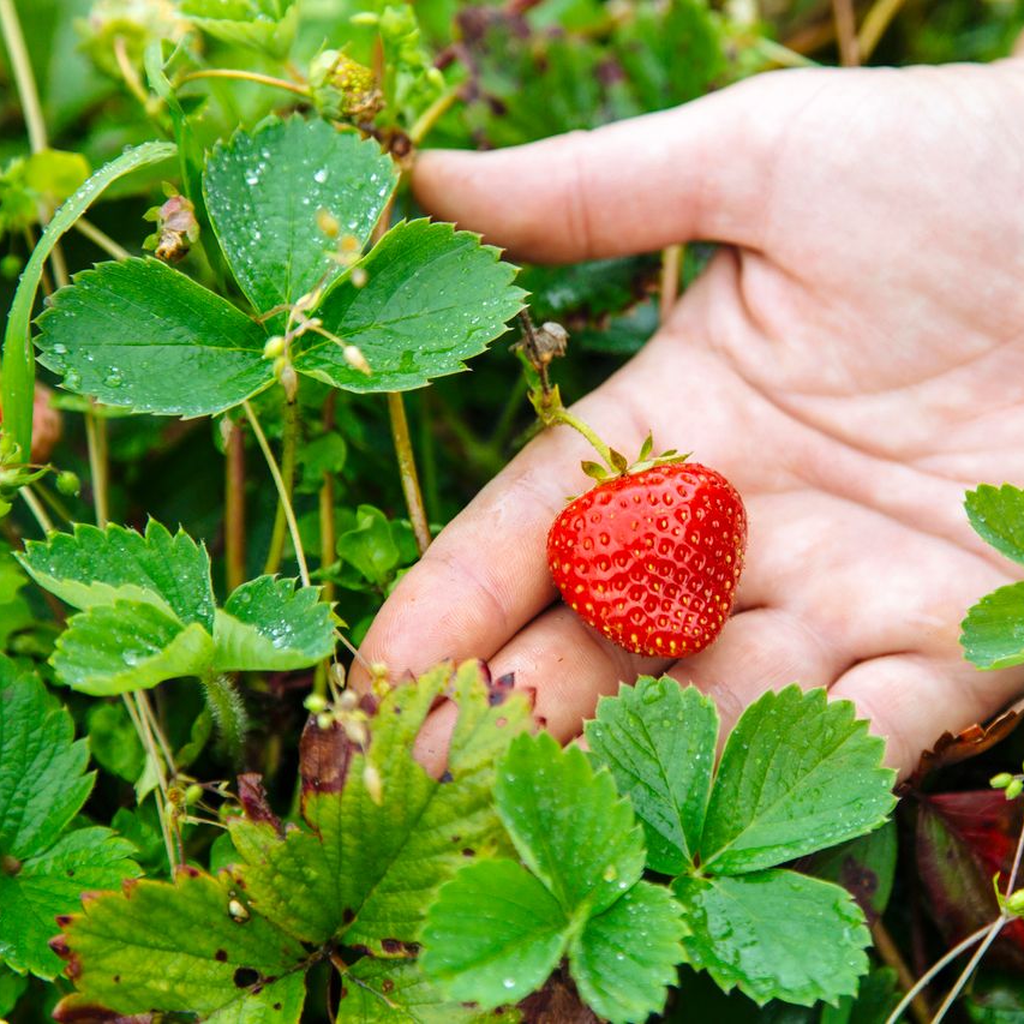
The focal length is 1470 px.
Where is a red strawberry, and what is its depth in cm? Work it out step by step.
Pixel: (653, 557)
Opposite edges: (566, 603), (743, 508)
Size in the image = sqrt((743 - 566)^2 + (603 - 508)^2) = 201 px
Physical size ≈ 2.8 cm
Distance from the camera = focal length * physical size / size in the image = 1470 * 2.8 / 201 = 20.5 cm
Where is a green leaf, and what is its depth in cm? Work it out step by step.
Pixel: (33, 280)
Opposite edges: (5, 427), (149, 142)
Size in the image = sqrt((149 - 5)^2 + (427 - 142)^2) = 319 px
Physical size ≈ 4.3 cm
Distance from the camera = focal length * physical size / size in the image = 1470 * 4.3 / 319 = 19.8 cm
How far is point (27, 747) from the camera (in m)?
0.20
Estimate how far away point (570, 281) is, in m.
0.25
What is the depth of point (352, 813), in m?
0.18
